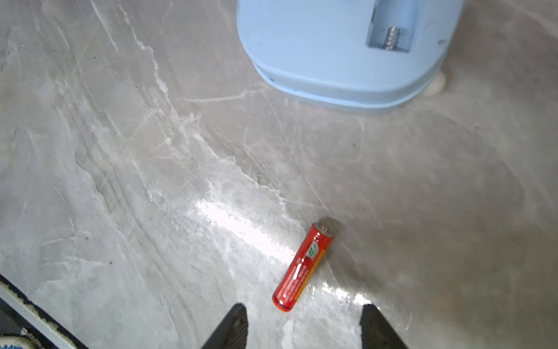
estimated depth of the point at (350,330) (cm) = 13.2
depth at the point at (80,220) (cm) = 19.4
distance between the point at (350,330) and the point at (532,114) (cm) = 13.8
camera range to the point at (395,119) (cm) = 12.2
